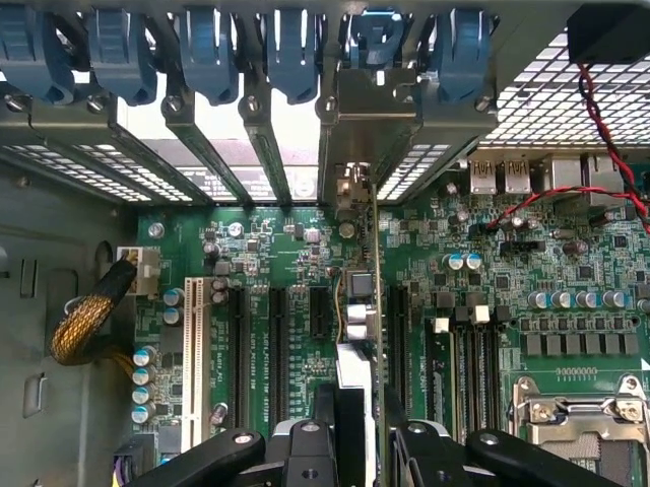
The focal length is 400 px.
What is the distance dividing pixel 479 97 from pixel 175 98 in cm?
8.0

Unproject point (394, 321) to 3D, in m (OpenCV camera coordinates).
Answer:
(0.037, 0.038, 0.208)

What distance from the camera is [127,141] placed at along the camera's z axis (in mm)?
116

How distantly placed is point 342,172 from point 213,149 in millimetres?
49

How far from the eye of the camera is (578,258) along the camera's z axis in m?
0.215

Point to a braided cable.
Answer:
(91, 320)

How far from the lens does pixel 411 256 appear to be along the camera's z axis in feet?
0.701

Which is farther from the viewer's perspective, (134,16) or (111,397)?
(111,397)

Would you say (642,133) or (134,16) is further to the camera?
(642,133)

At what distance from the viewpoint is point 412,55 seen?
102 mm

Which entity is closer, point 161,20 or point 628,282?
point 161,20

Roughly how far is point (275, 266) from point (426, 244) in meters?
0.081

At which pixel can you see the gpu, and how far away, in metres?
(360,316), 0.148 metres

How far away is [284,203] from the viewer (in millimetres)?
209

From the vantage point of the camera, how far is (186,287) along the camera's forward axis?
7.75 inches

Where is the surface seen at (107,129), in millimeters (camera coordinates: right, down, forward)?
(-58, -32, 105)

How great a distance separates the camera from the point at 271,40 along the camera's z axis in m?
0.091

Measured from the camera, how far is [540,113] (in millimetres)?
146

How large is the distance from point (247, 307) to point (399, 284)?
81 millimetres
